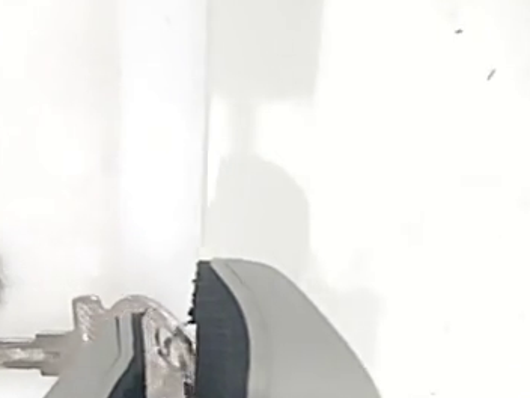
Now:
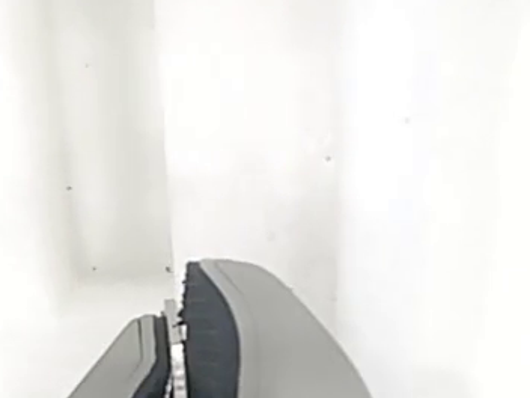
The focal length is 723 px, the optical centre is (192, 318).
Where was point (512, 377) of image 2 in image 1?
[349, 319]
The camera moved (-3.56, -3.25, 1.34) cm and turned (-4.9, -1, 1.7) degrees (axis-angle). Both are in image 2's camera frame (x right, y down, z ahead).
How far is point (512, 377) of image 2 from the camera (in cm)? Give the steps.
In image 1: (349, 319)
Lens distortion: too large to triangulate
Depth ≈ 18.0 cm
